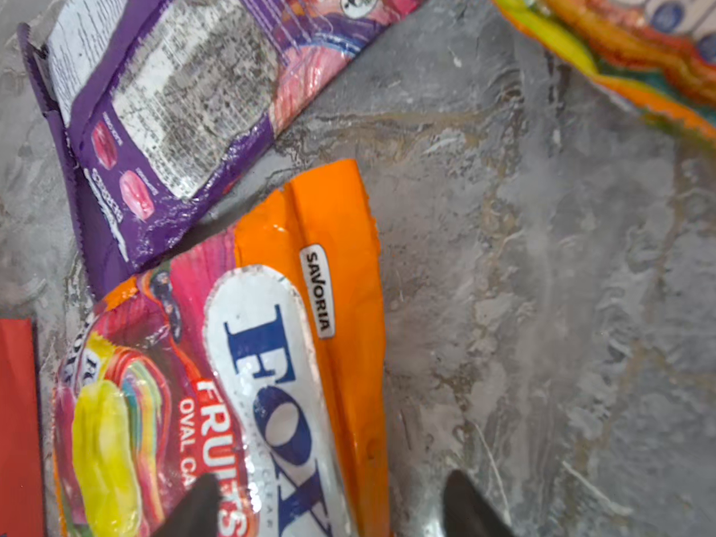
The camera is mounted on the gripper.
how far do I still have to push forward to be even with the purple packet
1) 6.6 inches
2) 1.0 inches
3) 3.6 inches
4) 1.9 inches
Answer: 3) 3.6 inches
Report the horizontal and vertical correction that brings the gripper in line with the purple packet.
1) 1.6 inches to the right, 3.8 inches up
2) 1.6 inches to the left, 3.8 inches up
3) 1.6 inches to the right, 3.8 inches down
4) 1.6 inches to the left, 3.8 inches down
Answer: 2) 1.6 inches to the left, 3.8 inches up
